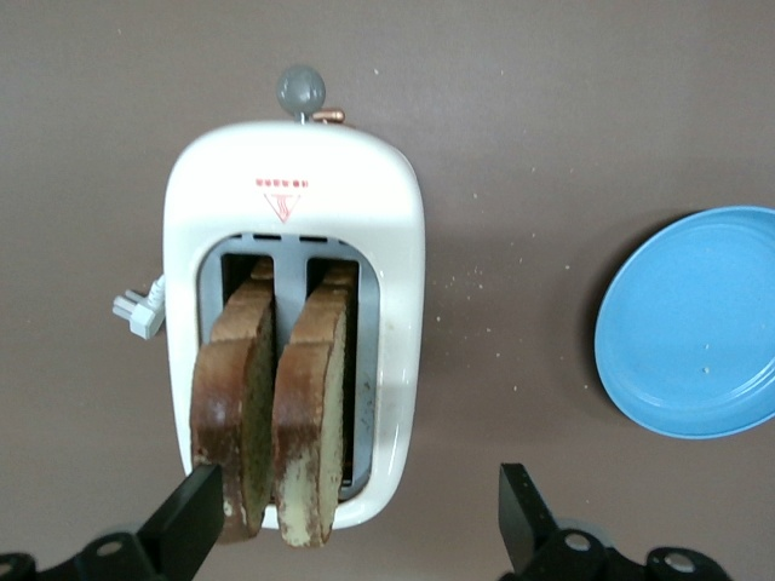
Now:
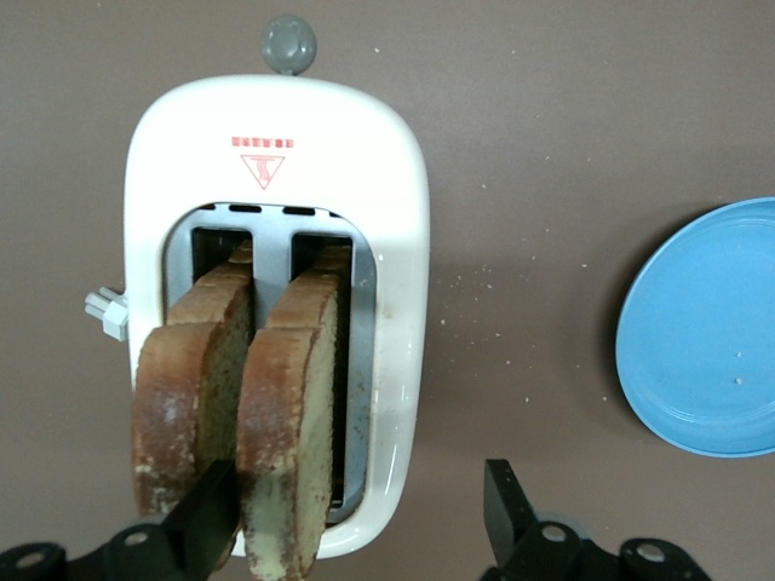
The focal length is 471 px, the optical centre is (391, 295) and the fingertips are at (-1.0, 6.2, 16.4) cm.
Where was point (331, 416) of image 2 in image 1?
[341, 410]
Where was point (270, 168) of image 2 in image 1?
[289, 204]
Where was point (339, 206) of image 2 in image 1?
[347, 235]
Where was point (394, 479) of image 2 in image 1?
[395, 462]
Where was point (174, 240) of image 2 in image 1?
[207, 264]
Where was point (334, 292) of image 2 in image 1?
[344, 306]
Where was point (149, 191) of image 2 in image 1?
[185, 224]
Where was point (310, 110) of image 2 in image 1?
[322, 155]
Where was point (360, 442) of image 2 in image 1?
[366, 431]
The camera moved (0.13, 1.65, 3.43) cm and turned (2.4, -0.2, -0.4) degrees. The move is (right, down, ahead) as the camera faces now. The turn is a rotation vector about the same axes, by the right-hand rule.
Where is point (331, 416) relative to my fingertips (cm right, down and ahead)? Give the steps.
Same point in image 1: (341, 410)
Lens distortion: small
Without the rotation = (341, 410) rotated by (-2.4, 0.2, 0.4) degrees = (341, 431)
Shift in y = 431 - 416 = 15 px
Pixels from centre = 431 - 295 = 136 px
Depth = (focal length * move down - pixels from centre * move ahead) / shift = (471 * 1.65 - 136 * 3.43) / 15 = (777.15 - 466.48) / 15 = 310.67 / 15 = 20.7 cm
Right of the camera = (x - centre x) * depth / focal length = (331 - 391) * 20.7 / 471 = -2.6 cm
Down from the camera = (y - centre y) * depth / focal length = (416 - 295) * 20.7 / 471 = 5.3 cm
From the fingertips = (right, down, depth) - fingertips = (-2.6, 5.3, 20.7) - (-1.0, 6.2, 16.4) = (-1.6, -0.9, 4.3) cm
Is that point where the fingertips would close? no
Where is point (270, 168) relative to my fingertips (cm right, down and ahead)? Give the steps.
Same point in image 1: (289, 204)
Lens distortion: small
Without the rotation = (289, 204) rotated by (-2.4, 0.2, 0.4) degrees = (292, 224)
Shift in y = 224 - 168 = 56 px
Pixels from centre = 224 - 295 = -71 px
Depth = (focal length * move down - pixels from centre * move ahead) / shift = (471 * 1.65 - (-71) * 3.43) / 56 = (777.15 - (-243.53)) / 56 = 1020.68 / 56 = 18.2 cm
Right of the camera = (x - centre x) * depth / focal length = (270 - 391) * 18.2 / 471 = -4.7 cm
Down from the camera = (y - centre y) * depth / focal length = (168 - 295) * 18.2 / 471 = -4.9 cm
From the fingertips = (right, down, depth) - fingertips = (-4.7, -4.9, 18.2) - (-1.0, 6.2, 16.4) = (-3.7, -11.1, 1.8) cm
Is that point where the fingertips would close? no
